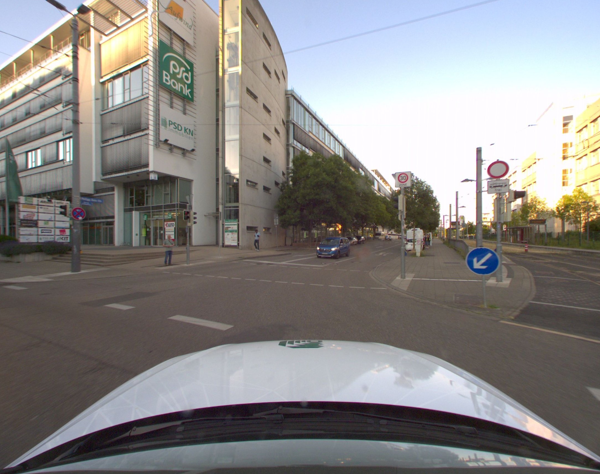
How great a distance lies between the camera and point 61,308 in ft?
20.4

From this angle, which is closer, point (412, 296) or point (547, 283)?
point (412, 296)

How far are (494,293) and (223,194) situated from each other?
22331mm

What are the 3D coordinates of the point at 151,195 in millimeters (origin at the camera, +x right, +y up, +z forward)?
(-14704, 4044, 26314)

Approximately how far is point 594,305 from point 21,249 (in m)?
26.0

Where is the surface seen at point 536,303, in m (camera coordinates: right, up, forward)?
(5.37, -1.48, 6.13)

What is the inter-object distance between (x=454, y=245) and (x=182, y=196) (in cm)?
3153

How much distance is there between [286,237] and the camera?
35970 mm

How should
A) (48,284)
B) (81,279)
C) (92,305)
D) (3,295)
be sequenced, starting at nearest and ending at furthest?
(92,305) → (3,295) → (48,284) → (81,279)

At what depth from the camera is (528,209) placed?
4435cm

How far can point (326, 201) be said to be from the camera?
2660cm

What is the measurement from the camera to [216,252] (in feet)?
69.2

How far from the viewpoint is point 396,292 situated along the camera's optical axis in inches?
311

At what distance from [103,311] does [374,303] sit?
6210 mm

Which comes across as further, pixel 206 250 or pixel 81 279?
pixel 206 250

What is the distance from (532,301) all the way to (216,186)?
2723 cm

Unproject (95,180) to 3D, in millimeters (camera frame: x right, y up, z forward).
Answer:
(-19973, 5453, 25808)

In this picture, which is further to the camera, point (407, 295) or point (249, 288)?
point (249, 288)

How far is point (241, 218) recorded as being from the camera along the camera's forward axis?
79.5 ft

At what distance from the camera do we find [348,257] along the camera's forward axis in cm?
2317

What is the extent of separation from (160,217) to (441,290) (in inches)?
1021

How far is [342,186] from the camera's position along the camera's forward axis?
27308 millimetres

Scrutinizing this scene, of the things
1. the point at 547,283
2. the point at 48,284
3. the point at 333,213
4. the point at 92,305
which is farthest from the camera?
the point at 333,213
